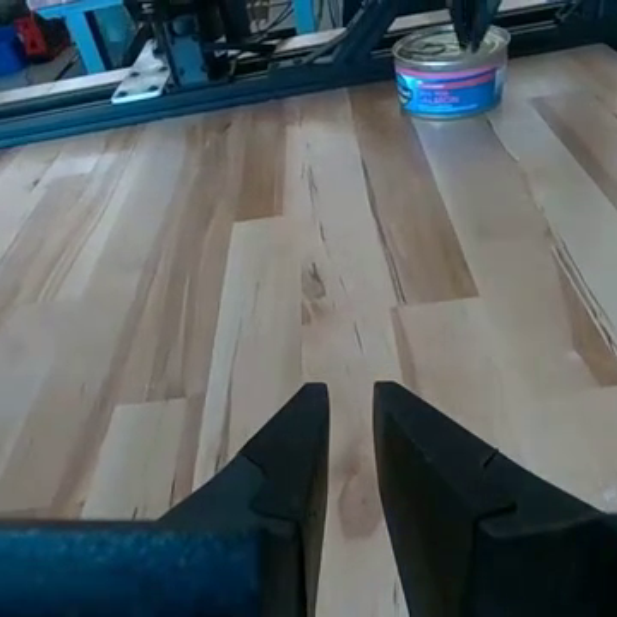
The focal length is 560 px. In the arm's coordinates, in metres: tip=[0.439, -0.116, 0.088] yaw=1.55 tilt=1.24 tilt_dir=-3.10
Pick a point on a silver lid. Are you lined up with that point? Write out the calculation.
Silver lid: pixel (429, 50)
Going straight down, the gripper lands: below the image
Gap right in the image ~ 0.076 m
Gap up in the image ~ 0.378 m
Image right, in the arm's axes = (cos(yaw), sin(yaw)) = (cos(1.55), sin(1.55)) = (0.021, 1.000)
Image up, in the arm's axes = (-sin(yaw), cos(yaw)) = (-1.000, 0.021)
Move = gap right * image right + gap up * image up = 0.076 * (0.021, 1.000) + 0.378 * (-1.000, 0.021) = (-0.376, 0.084) m
New position = tip + move = (0.439, -0.116) + (-0.376, 0.084) = (0.063, -0.032) m
Length of the move = sqrt((-0.376)**2 + 0.084**2) = 0.385 m
Lined up (within 0.02 m)? 0.385 >= 0.02, so no
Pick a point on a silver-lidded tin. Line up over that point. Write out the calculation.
Silver-lidded tin: pixel (451, 77)
Going straight down, the gripper lands: below the image
Gap right in the image ~ 0.087 m
Gap up in the image ~ 0.348 m
Image right, in the arm's axes = (cos(yaw), sin(yaw)) = (cos(1.55), sin(1.55)) = (0.021, 1.000)
Image up, in the arm's axes = (-sin(yaw), cos(yaw)) = (-1.000, 0.021)
Move = gap right * image right + gap up * image up = 0.087 * (0.021, 1.000) + 0.348 * (-1.000, 0.021) = (-0.346, 0.094) m
New position = tip + move = (0.439, -0.116) + (-0.346, 0.094) = (0.093, -0.022) m
Length of the move = sqrt((-0.346)**2 + 0.094**2) = 0.359 m
Lined up already (within 0.02 m)? 0.359 >= 0.02, so no
